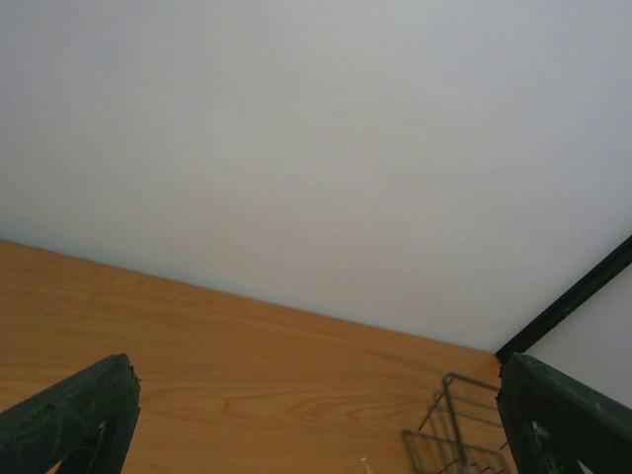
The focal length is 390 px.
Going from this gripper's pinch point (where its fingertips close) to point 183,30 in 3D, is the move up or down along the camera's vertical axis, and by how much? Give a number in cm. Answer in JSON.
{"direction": "up", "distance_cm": 25.6}

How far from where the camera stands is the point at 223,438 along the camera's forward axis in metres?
0.443

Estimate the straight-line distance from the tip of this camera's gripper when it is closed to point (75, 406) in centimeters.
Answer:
5.2

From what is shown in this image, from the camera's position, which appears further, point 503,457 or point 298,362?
point 503,457

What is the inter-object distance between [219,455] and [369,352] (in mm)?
346

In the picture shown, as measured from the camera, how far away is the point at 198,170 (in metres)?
0.506

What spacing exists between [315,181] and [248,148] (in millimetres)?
106

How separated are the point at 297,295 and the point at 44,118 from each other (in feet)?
1.445

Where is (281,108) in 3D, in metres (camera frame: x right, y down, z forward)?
(-0.038, -0.161, 0.478)

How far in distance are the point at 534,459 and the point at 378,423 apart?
55.2 cm

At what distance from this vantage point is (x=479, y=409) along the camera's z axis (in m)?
0.728

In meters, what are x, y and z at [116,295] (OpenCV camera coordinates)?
(-0.267, 0.078, 0.521)

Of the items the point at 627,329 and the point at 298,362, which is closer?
the point at 298,362

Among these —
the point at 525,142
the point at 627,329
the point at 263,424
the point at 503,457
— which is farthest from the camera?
the point at 627,329

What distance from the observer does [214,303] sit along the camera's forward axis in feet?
1.974

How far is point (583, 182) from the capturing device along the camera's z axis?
0.654m

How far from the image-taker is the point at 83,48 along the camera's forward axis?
0.400 meters

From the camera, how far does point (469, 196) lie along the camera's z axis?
62.3 centimetres

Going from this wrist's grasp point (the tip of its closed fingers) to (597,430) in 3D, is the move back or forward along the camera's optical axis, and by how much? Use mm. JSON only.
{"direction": "back", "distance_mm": 33}

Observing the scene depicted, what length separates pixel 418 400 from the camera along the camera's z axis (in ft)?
2.174

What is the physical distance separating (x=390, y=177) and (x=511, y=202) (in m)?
0.236

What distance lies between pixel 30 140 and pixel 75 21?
0.493 ft

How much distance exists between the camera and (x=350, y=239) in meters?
0.628

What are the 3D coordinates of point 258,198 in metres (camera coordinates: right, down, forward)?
(-0.077, -0.056, 0.549)

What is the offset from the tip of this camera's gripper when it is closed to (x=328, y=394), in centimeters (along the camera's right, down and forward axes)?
(2.2, 19.7, 47.7)

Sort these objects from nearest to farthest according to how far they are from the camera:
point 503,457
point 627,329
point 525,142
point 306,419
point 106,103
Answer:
point 106,103 → point 306,419 → point 525,142 → point 503,457 → point 627,329

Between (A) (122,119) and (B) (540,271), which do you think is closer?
(A) (122,119)
